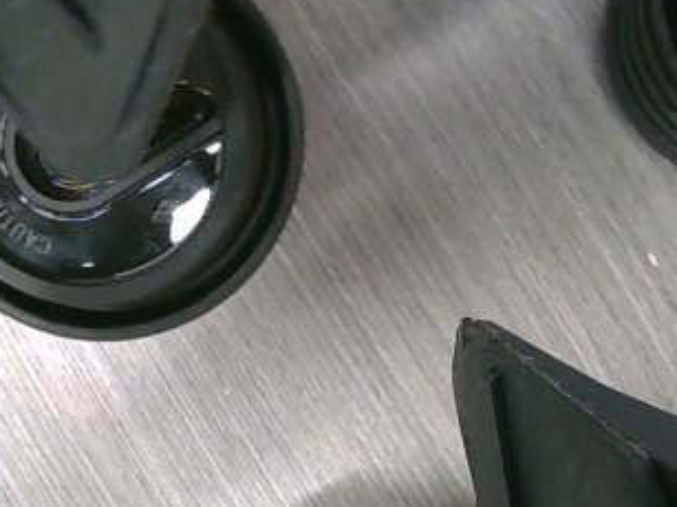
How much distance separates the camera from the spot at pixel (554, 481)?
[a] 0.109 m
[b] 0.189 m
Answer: [a]
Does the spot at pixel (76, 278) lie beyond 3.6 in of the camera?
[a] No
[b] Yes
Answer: [b]
